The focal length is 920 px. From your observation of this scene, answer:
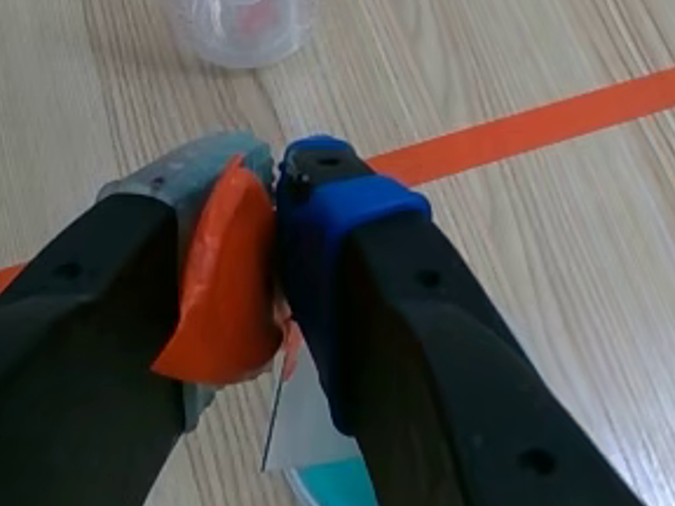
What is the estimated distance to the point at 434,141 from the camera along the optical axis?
437 millimetres

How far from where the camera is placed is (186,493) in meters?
0.395

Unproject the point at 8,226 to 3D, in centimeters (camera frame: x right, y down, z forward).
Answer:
(-15.2, -1.3, 42.8)

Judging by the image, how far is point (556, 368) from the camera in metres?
0.406

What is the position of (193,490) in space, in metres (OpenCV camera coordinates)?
(-0.059, 0.098, 0.395)

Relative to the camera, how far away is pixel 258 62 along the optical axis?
0.441 metres

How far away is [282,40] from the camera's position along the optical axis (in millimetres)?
425

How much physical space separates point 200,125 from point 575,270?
0.619 ft

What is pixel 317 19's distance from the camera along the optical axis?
1.498ft

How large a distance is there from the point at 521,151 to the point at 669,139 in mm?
72

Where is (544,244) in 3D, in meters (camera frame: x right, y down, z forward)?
(0.095, -0.004, 0.422)

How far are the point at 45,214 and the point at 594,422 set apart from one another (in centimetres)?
26.3

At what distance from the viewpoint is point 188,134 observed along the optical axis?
1.442 feet

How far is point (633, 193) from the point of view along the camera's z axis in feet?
1.407

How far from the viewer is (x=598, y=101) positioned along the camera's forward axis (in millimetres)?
442
